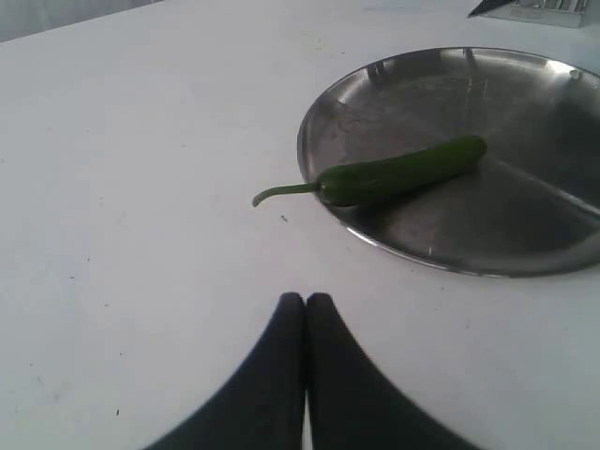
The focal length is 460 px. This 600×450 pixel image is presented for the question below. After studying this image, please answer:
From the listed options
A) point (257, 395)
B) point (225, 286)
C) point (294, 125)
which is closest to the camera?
point (257, 395)

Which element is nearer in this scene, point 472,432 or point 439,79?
point 472,432

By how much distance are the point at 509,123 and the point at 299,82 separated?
0.647ft

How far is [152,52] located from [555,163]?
0.45 m

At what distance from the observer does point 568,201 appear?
0.30 m

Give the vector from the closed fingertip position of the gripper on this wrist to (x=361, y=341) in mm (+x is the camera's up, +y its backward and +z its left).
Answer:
(-39, -118, -31)

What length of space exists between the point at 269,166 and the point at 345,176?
8.9 cm

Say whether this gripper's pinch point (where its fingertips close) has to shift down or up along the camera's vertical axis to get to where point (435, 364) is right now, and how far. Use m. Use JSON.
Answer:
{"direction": "down", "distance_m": 0.046}

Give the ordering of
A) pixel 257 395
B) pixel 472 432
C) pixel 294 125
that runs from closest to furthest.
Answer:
pixel 257 395, pixel 472 432, pixel 294 125

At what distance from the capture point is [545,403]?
20.7 cm

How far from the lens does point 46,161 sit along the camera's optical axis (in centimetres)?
39.5

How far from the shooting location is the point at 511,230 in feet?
0.93

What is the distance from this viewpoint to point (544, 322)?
23.7cm

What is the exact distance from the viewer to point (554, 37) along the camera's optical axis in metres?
0.46

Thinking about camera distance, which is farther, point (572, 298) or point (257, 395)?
point (572, 298)

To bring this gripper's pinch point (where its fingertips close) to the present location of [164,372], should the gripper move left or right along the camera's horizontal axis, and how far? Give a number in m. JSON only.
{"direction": "left", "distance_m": 0.070}

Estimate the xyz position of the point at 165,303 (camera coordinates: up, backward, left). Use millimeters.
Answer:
(-58, -271, 77)

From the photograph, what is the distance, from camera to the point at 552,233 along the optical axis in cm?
27.8

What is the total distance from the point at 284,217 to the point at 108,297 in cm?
12.0

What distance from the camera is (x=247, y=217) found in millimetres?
317

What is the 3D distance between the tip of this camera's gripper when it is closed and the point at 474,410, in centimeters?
13.2

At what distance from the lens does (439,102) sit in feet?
1.29

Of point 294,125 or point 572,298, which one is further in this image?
point 294,125

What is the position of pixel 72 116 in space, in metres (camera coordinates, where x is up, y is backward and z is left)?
(0.085, -0.451, 0.218)

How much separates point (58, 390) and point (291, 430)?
0.22 meters

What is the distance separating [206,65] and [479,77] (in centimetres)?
28.3

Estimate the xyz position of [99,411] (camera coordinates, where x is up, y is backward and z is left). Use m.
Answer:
(-0.100, -0.226, 0.096)
